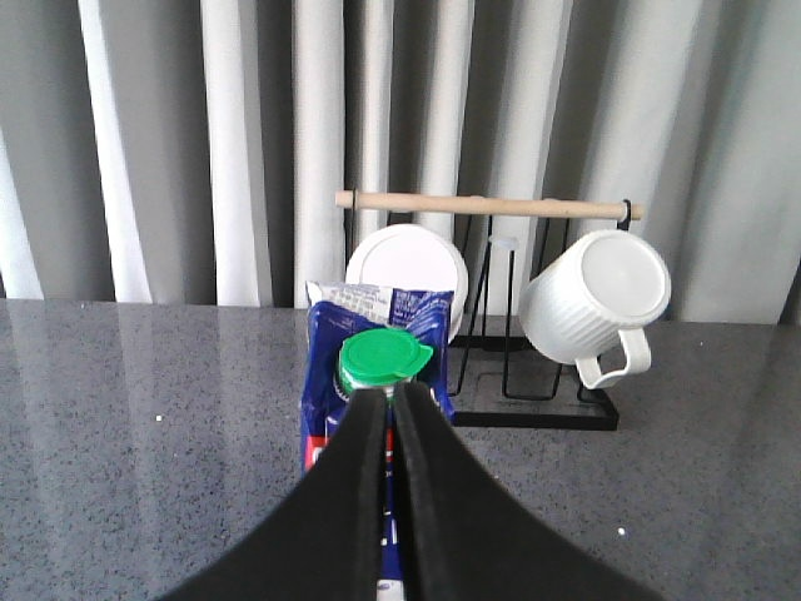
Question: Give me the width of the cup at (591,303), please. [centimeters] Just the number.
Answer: 11.2

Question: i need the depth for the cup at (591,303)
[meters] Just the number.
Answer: 0.418

